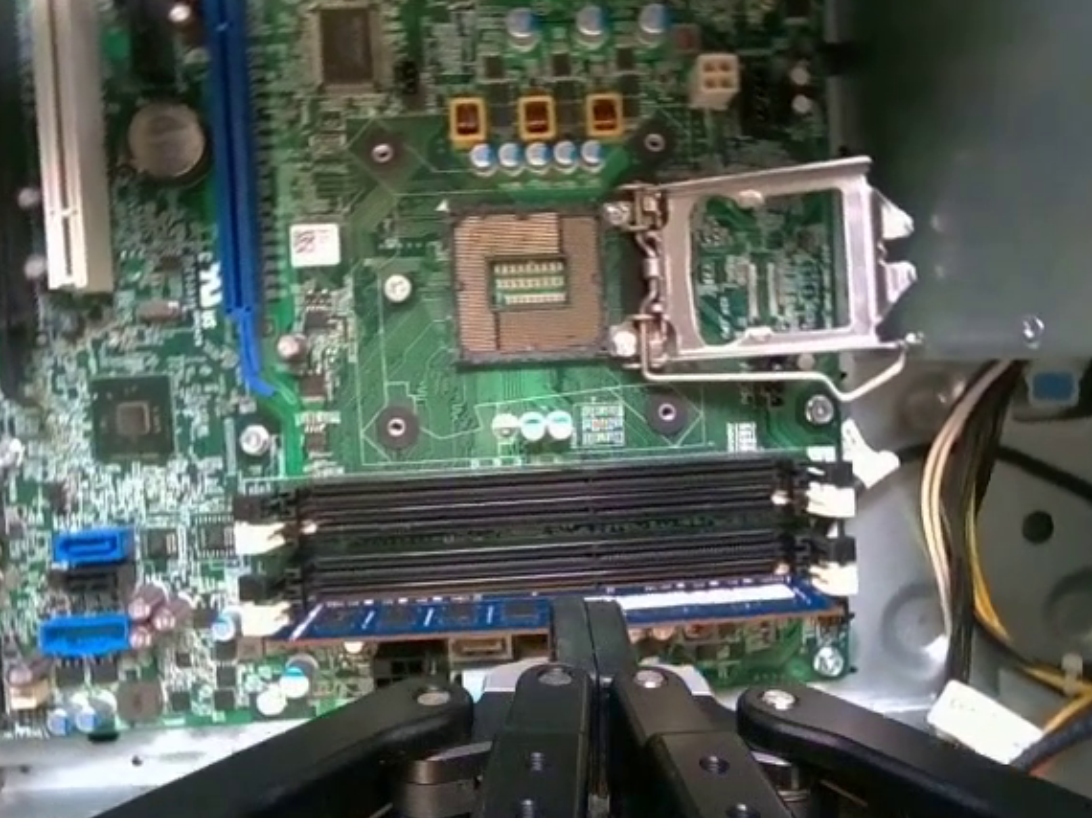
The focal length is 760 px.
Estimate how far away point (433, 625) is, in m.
0.190
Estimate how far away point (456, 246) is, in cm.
20.8
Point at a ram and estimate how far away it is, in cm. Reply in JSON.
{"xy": [437, 617], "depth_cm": 19.4}
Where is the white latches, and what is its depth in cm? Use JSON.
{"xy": [832, 579], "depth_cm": 19.7}
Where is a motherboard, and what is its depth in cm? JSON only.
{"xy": [399, 384], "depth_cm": 21.0}
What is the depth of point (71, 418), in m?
0.206
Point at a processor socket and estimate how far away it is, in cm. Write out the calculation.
Pixel: (531, 278)
Endpoints: (526, 210), (532, 358)
Size in pixels = √((532 - 526)² + (358 - 210)²) = 148 px
Physical size ≈ 4.0 cm
Depth = focal length × physical size / size in pixels = 760 × 4.0 / 148 = 20.5 cm
